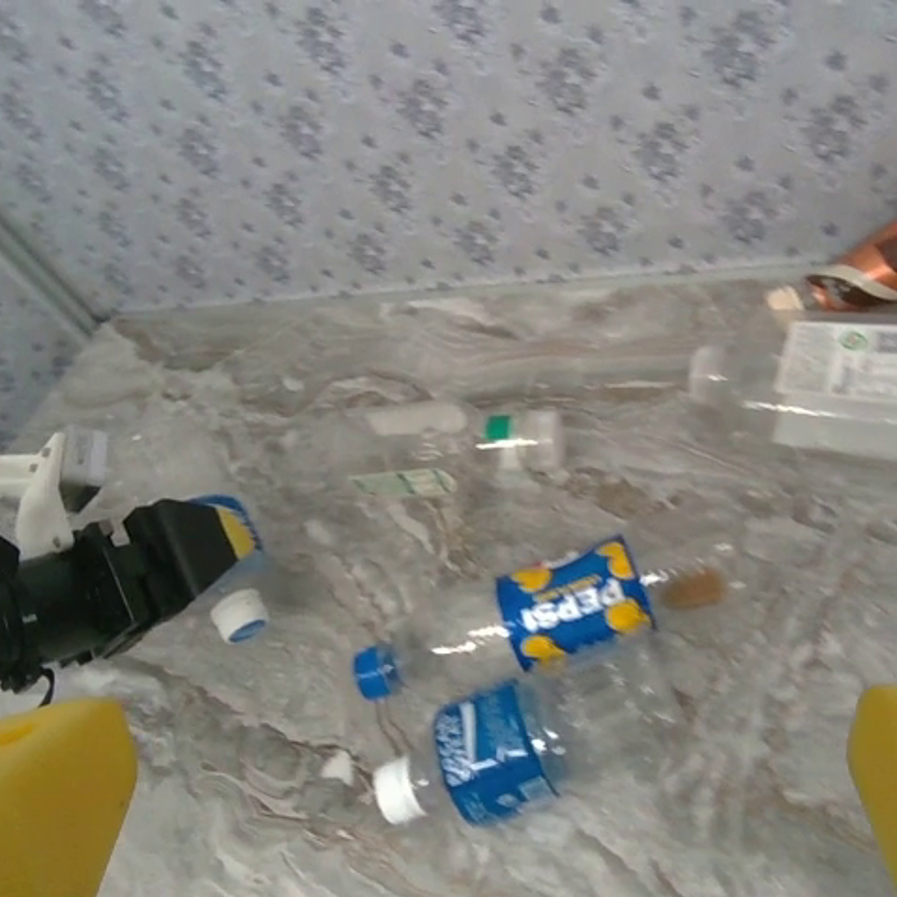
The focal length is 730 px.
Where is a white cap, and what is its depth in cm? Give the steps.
Pixel: (399, 806)
Edges: (387, 763), (405, 822)
Apparent size = √((405 - 387)² + (822 - 763)²) = 62 px
Actual size ≈ 3.0 cm
Depth = focal length × actual size / apparent size = 730 × 3.0 / 62 = 35.3 cm
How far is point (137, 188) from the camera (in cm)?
71.7
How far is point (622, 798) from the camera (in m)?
0.374
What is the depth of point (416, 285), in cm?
71.9
